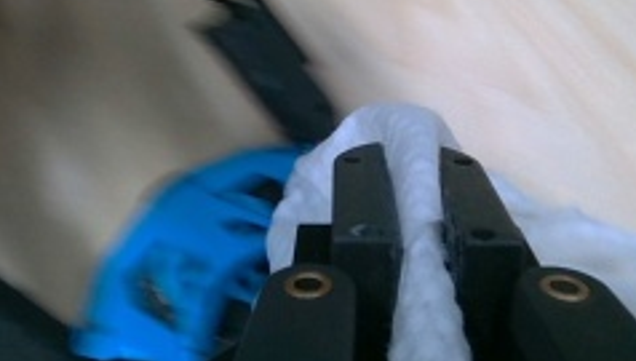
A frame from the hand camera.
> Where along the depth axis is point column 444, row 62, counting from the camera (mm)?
162
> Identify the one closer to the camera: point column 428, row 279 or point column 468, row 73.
point column 428, row 279
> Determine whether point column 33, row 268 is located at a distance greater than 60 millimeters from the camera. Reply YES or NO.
YES
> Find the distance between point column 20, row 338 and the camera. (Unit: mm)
107
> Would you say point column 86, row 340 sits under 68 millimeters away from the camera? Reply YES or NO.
NO
